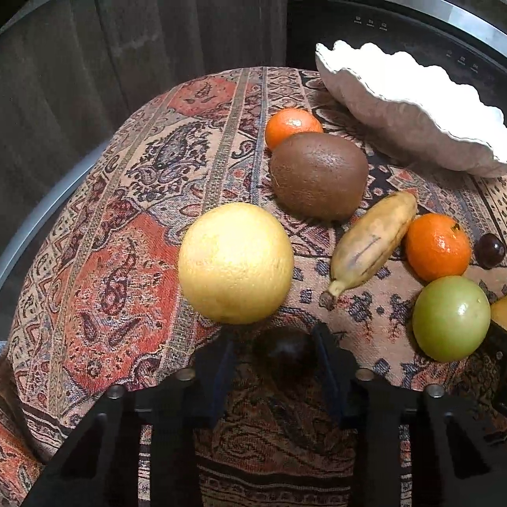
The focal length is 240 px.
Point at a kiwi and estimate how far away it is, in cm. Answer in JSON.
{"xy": [320, 173], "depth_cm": 12.6}
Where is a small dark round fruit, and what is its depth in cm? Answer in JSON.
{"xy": [285, 355], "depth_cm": 10.2}
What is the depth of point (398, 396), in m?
0.063
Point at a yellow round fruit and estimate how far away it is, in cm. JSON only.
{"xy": [236, 260], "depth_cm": 9.4}
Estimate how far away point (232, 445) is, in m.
0.097
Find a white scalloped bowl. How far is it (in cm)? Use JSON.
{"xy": [414, 107], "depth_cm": 12.6}
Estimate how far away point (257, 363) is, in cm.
11.8
